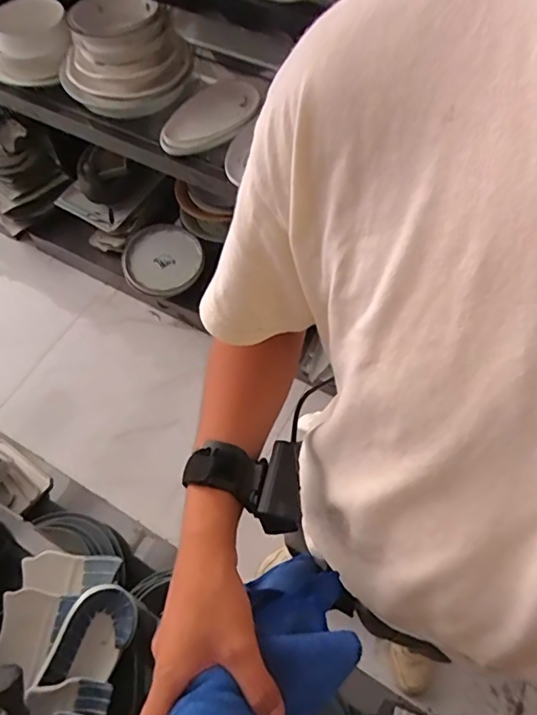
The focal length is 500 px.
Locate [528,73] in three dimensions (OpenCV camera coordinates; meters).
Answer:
(0.089, -0.098, 0.173)

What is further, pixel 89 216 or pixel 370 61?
pixel 89 216

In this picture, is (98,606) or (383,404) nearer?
(383,404)

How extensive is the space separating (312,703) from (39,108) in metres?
1.407

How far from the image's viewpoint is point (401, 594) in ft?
1.227

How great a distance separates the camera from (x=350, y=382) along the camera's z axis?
29.0 centimetres

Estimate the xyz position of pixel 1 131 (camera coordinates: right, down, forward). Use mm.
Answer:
(-904, -764, 1705)

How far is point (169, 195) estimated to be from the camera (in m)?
1.719

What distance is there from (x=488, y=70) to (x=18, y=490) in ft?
4.625

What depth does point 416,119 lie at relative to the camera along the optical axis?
0.202 metres

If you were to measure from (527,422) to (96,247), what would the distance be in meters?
1.663

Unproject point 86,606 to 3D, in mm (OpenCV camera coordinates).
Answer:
(-237, 325, 656)

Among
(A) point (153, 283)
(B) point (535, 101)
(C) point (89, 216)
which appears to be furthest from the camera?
(C) point (89, 216)

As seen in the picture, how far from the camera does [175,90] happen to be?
121.8 centimetres

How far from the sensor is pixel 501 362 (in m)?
0.210

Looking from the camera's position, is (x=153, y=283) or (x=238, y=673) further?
(x=153, y=283)

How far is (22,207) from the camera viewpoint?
1748 mm

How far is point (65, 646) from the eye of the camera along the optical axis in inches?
25.35

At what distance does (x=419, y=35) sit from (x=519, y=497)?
213 millimetres

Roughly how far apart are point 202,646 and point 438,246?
28.7 cm

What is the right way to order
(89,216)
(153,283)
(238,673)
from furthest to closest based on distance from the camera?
1. (89,216)
2. (153,283)
3. (238,673)

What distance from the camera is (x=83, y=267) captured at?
172.4cm

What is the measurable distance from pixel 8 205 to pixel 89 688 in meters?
1.603
